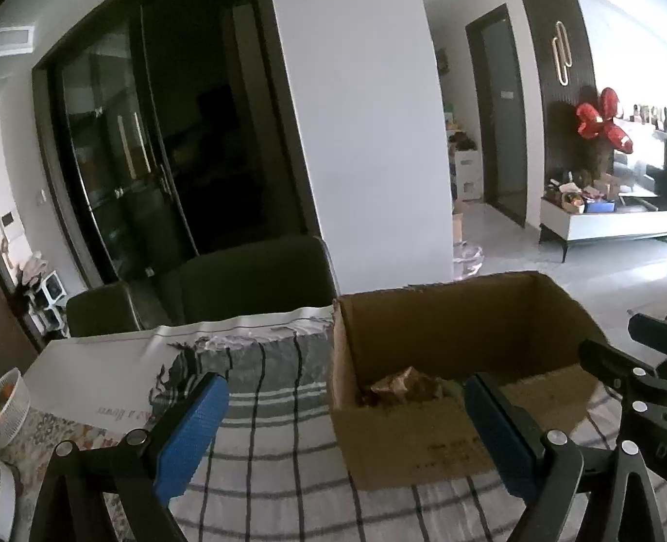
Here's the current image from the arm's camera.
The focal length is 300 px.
camera range to the crumpled brownish wrapper at (x=401, y=384): 0.293 m
camera range to the surface at (x=470, y=142): 2.978 m
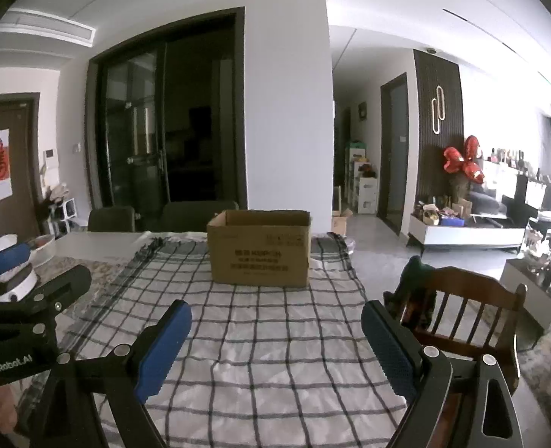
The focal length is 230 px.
camera range to the surface at (x=384, y=179): 3.288 m
camera range to the surface at (x=252, y=129): 1.468 m
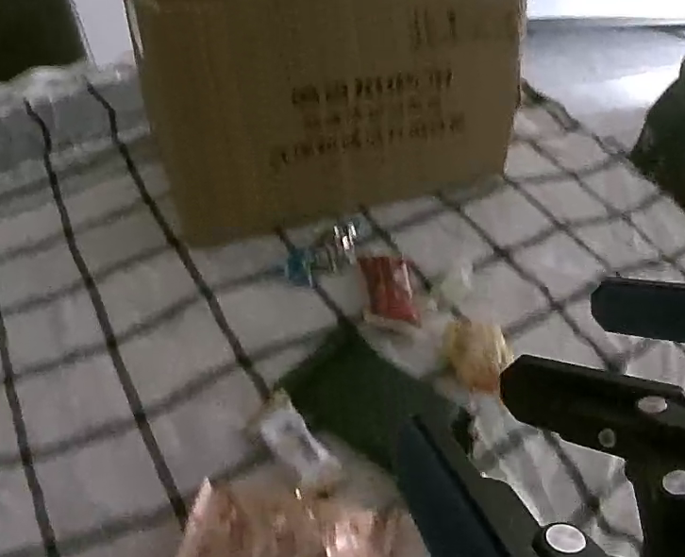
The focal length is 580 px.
camera range to the surface at (x=347, y=35): 0.284 m
camera range to the pink snack bag at (x=278, y=553): 0.191 m
